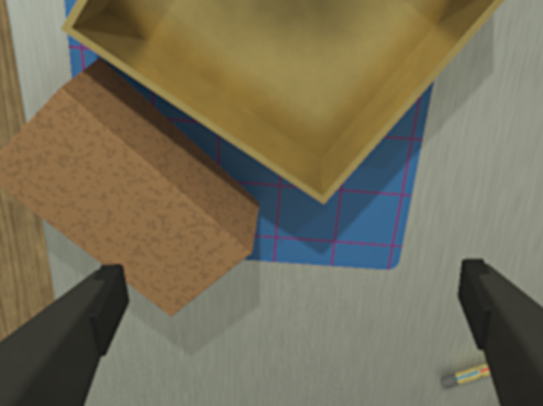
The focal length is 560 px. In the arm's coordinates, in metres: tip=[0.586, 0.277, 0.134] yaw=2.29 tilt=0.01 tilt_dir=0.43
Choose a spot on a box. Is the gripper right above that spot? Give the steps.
Box: pixel (129, 188)
Where the gripper would land: (301, 71)
Offset right in the picture ≈ -0.104 m
Offset up in the picture ≈ -0.054 m
Picture right, in the arm's axes = (cos(yaw), sin(yaw)) = (cos(2.29), sin(2.29)) = (-0.659, 0.752)
Picture up, in the arm's axes = (-sin(yaw), cos(yaw)) = (-0.752, -0.659)
Move = offset right × picture right + offset up × picture up = -0.104 × (-0.659, 0.752) + (-0.054) × (-0.752, -0.659) = (0.109, -0.043) m
New position = tip + move = (0.586, 0.277) + (0.109, -0.043) = (0.695, 0.234) m
Length of the move = √(0.109² + (-0.043)²) = 0.117 m
Lined up (within 0.02 m)? 0.117 ≥ 0.02, so no
